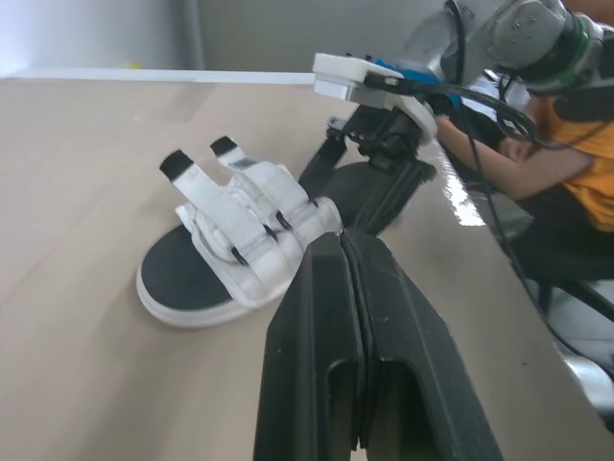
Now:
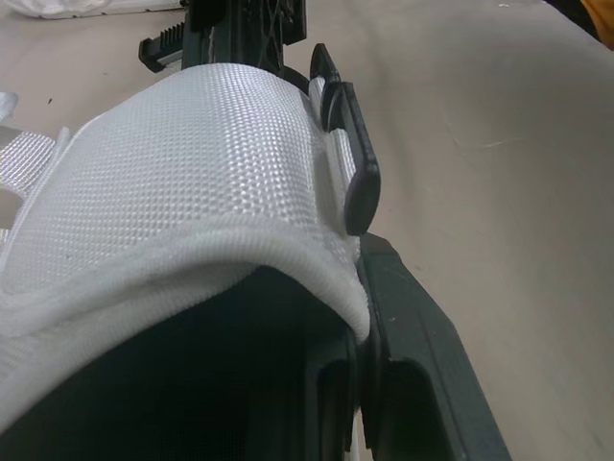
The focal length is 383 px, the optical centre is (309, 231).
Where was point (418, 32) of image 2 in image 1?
[425, 232]
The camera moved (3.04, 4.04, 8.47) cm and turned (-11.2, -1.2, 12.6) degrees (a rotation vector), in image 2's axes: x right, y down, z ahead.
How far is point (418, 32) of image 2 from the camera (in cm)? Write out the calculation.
In image 1: (425, 232)
Lens distortion: small
Without the rotation = (425, 232) rotated by (11.2, 1.2, -12.6) degrees = (426, 129)
Parallax in y = 129 - 32 = 97 px
Pixels from centre = 129 - 231 = -102 px
Depth = (focal length · move down - pixels from centre · move ahead) / parallax = (383 · 4.04 - (-102) · 8.47) / 97 = (1547.32 - (-863.94)) / 97 = 2411.26 / 97 = 24.9 cm
